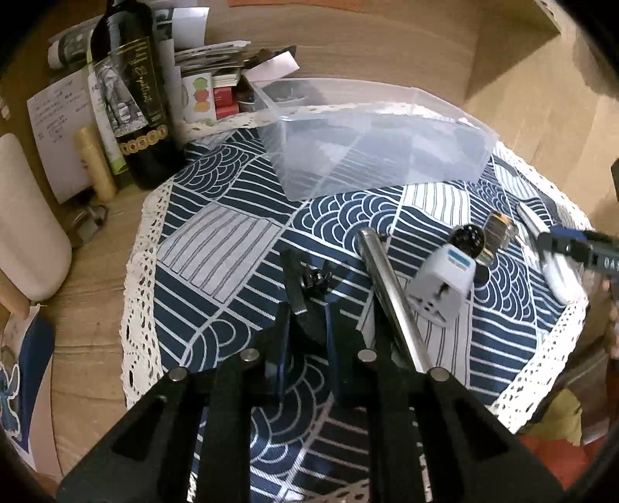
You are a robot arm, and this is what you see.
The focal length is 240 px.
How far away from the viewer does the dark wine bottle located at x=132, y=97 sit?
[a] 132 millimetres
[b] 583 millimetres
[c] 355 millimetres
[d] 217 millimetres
a
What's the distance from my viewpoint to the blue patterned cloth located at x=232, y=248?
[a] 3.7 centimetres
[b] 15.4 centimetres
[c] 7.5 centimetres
b
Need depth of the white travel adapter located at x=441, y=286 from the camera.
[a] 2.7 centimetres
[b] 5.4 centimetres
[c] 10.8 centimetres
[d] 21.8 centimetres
c
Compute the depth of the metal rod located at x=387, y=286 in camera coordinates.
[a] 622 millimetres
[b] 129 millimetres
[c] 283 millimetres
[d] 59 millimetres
b
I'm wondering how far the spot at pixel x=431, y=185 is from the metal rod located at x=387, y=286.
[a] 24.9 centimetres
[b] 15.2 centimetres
b
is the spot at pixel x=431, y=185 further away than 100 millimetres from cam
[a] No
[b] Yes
b
